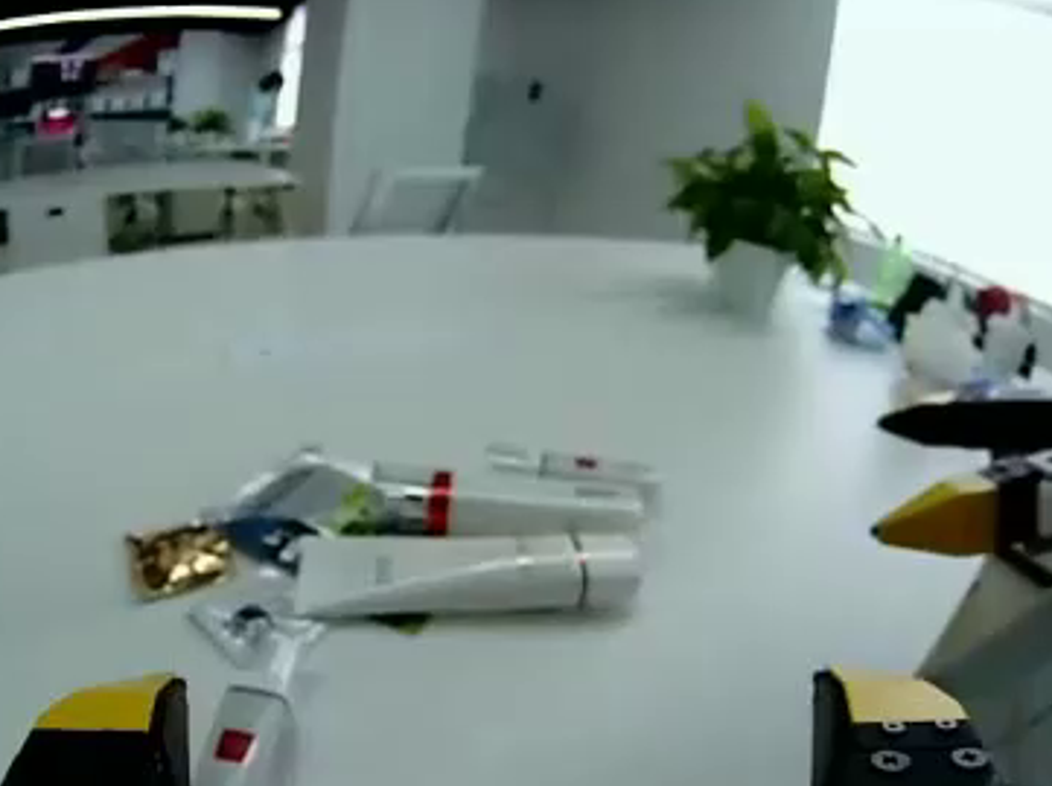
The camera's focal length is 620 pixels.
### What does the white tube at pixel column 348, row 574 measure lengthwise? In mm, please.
188 millimetres

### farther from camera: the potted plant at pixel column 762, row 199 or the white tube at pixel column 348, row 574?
the potted plant

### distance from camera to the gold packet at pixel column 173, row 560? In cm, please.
32.2 centimetres

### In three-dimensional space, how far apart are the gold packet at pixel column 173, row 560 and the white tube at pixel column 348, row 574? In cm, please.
10.8 centimetres

